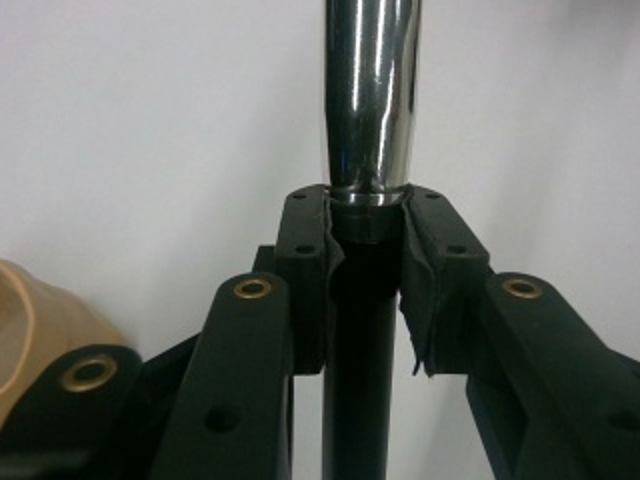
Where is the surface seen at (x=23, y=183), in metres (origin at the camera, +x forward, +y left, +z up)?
(0.250, 0.169, 0.032)

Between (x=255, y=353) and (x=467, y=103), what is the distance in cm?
23.5

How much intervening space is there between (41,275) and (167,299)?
0.230 feet

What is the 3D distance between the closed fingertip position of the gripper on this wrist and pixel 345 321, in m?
0.023

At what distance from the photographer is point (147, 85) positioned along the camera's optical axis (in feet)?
0.893

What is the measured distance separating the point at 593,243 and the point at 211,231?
198 millimetres

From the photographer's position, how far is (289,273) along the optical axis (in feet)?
0.267

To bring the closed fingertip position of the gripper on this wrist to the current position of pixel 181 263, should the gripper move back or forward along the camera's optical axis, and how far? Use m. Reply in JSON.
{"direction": "forward", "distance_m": 0.116}

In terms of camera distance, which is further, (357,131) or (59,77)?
(59,77)

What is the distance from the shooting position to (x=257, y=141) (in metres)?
0.252

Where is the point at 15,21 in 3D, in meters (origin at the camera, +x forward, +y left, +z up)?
(0.299, 0.207, 0.149)

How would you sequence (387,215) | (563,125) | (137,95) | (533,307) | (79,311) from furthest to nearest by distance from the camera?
(137,95)
(563,125)
(79,311)
(387,215)
(533,307)

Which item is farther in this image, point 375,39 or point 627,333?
point 627,333

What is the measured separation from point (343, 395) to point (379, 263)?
3.1 cm

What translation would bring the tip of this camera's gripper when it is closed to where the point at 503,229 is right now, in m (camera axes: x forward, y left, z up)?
(0.112, -0.082, 0.008)

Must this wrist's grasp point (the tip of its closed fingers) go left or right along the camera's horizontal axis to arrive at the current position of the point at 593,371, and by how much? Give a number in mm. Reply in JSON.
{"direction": "right", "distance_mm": 23}

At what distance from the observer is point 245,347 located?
6.3cm

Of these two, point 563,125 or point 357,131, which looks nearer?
point 357,131

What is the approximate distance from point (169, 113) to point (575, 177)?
236mm

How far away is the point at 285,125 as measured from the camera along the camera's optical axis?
0.255 metres

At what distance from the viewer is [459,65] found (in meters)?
0.264

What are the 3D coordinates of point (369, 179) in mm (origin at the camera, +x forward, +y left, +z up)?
(86, -10, 12)

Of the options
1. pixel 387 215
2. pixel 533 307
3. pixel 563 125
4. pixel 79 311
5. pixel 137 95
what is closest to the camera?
pixel 533 307

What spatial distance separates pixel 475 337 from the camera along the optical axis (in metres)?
0.079

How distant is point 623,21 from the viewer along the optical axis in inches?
10.61

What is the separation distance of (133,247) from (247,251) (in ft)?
0.200

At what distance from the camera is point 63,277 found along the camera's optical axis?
22.7cm
